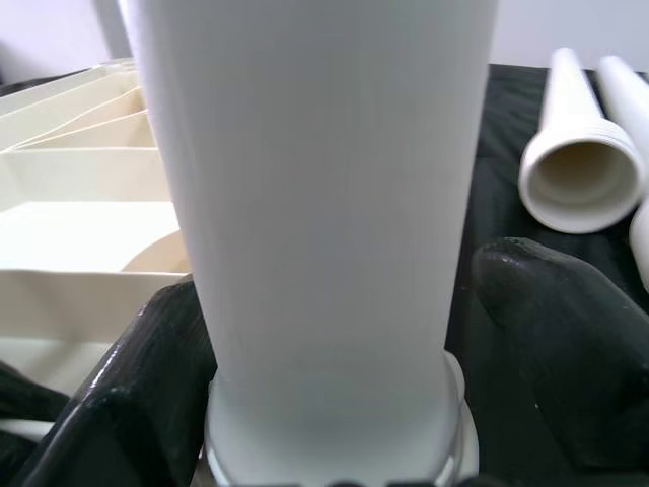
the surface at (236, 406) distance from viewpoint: 0.07 m
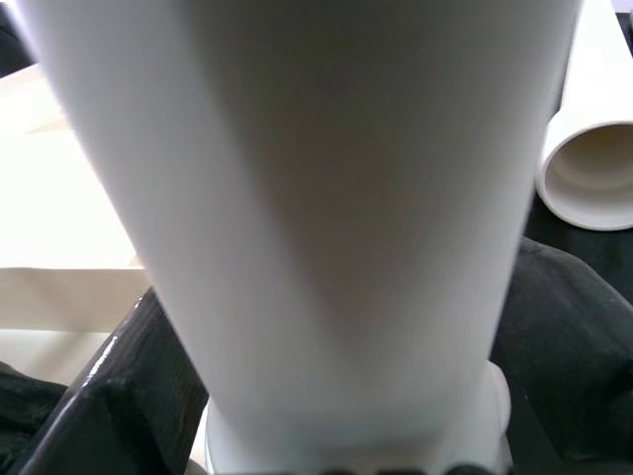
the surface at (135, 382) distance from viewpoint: 0.06 m
